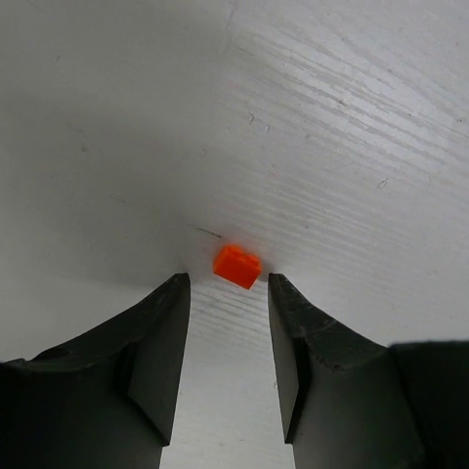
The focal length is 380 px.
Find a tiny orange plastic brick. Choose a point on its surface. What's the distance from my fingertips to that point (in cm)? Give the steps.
Where the fingertips would meet: at (226, 281), depth: about 14.9 cm
Tiny orange plastic brick: at (234, 264), depth: about 14.4 cm
Ahead = object depth - fingertip depth = 14.4 - 14.9 = -0.5 cm
Right of the fingertips: about 0.4 cm
Down from the fingertips: about -0.7 cm
Total distance = sqrt(ahead^2 + right^2 + down^2) = sqrt((-0.5)^2 + 0.4^2 + (-0.7)^2) = 0.9 cm
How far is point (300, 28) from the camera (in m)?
0.120
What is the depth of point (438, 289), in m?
0.164
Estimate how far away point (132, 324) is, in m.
0.093
